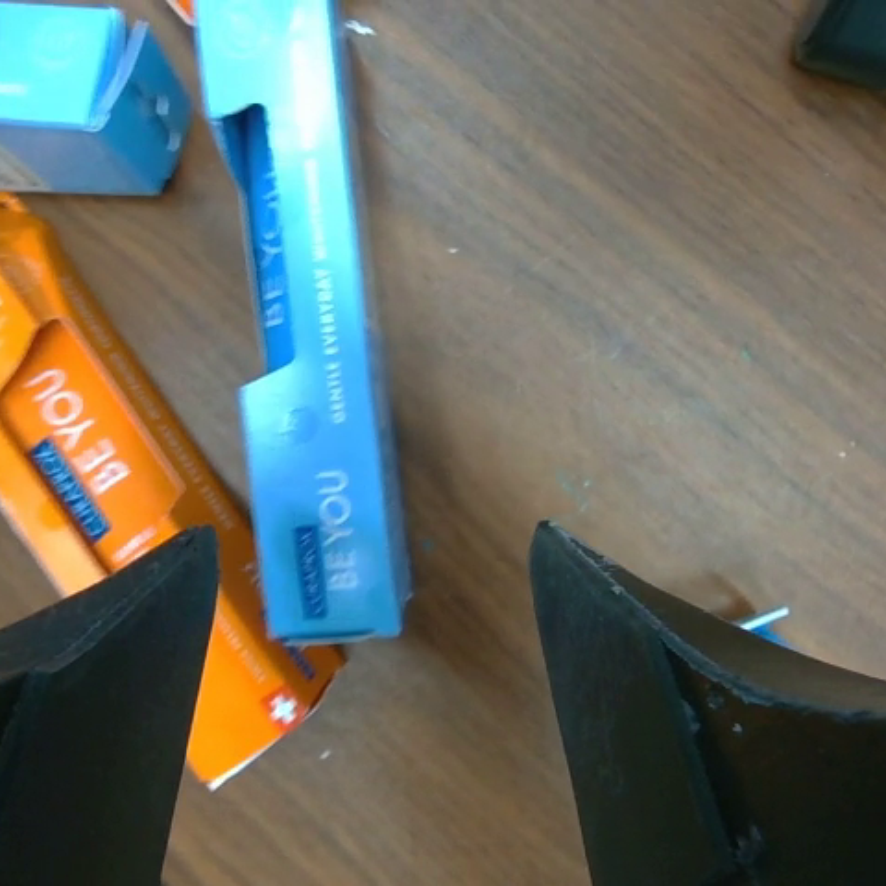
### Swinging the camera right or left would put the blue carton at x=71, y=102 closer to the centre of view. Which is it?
left

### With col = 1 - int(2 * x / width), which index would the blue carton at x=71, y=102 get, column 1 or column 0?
column 1

